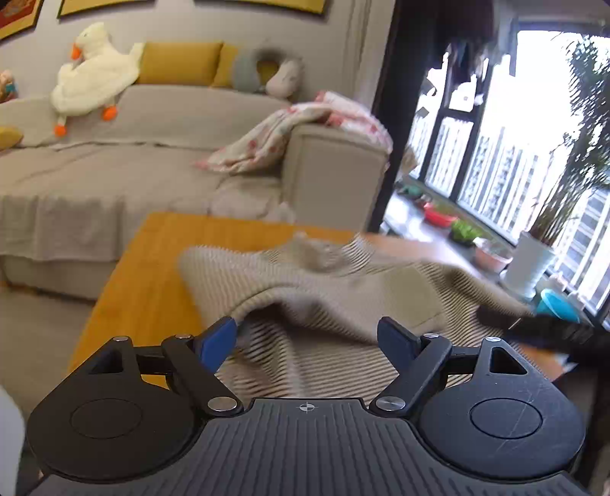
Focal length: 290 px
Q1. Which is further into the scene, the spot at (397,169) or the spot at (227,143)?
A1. The spot at (397,169)

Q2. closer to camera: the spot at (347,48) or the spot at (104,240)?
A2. The spot at (104,240)

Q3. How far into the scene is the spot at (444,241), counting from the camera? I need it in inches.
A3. 85.4 in

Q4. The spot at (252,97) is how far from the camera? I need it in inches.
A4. 42.9 in

